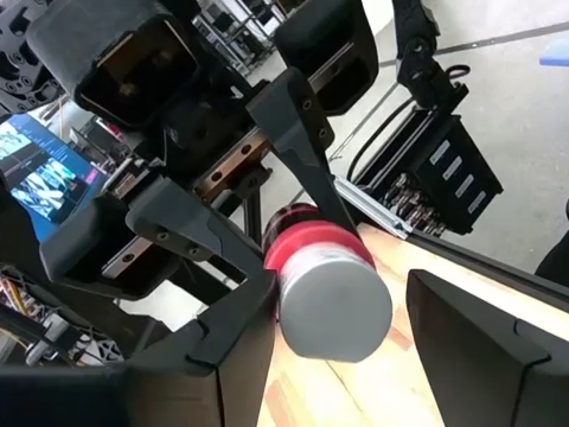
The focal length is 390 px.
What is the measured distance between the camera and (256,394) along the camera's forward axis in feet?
0.273

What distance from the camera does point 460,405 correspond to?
7.5cm

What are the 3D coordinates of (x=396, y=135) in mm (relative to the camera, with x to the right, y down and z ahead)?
(194, -134, 653)

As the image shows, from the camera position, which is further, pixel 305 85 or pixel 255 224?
pixel 255 224

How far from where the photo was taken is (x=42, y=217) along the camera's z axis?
2.869 ft

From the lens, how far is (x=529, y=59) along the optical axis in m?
1.905

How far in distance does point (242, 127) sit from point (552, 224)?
1376mm

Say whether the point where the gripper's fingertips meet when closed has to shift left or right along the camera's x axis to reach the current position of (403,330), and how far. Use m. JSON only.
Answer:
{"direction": "right", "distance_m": 0.111}

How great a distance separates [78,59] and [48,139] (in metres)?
1.286

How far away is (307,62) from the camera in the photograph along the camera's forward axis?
0.602ft

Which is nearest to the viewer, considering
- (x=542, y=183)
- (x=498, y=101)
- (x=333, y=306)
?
(x=333, y=306)

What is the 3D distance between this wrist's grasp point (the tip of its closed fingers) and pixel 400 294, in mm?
362

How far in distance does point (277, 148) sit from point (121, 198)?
0.258 ft

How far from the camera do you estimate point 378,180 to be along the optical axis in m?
0.602

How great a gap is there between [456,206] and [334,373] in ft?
1.206

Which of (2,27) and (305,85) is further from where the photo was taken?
(2,27)

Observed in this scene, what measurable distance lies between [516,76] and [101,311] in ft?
7.069

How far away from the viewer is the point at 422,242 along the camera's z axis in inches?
18.45

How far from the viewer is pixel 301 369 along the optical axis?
0.479m

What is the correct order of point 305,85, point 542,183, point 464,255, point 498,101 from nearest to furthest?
point 305,85, point 464,255, point 542,183, point 498,101

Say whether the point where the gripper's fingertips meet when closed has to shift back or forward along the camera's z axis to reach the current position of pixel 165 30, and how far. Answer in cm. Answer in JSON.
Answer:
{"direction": "forward", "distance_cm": 4.3}

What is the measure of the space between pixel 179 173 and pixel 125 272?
60mm

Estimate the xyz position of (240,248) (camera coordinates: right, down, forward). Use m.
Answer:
(-0.019, 0.015, 0.167)

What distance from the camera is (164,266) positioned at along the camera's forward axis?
21.5cm

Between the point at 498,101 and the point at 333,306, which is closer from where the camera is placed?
the point at 333,306

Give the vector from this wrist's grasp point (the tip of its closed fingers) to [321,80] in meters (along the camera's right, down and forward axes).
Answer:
(0.001, -0.086, 0.080)

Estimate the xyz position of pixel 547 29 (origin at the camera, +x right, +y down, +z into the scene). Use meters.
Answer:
(1.402, -0.986, 1.952)
